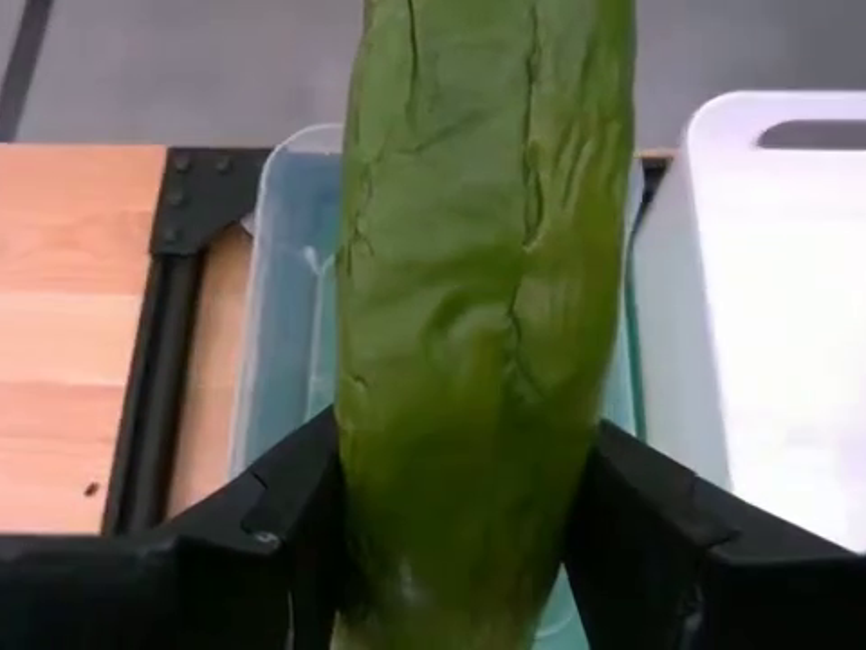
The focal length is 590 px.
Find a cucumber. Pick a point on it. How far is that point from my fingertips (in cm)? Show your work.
Where the fingertips would meet: at (442, 433), depth ≈ 11.0 cm
Cucumber: at (482, 289), depth ≈ 7.2 cm
Ahead = object depth - fingertip depth = 7.2 - 11.0 = -3.8 cm
Right of the fingertips ≈ 0.1 cm
Down from the fingertips ≈ -2.4 cm
Straight-line distance = sqrt(ahead^2 + right^2 + down^2) = sqrt((-3.8)^2 + 0.1^2 + (-2.4)^2) = 4.5 cm
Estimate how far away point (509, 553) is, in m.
0.08
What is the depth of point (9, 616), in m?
0.04
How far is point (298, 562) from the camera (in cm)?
6.9
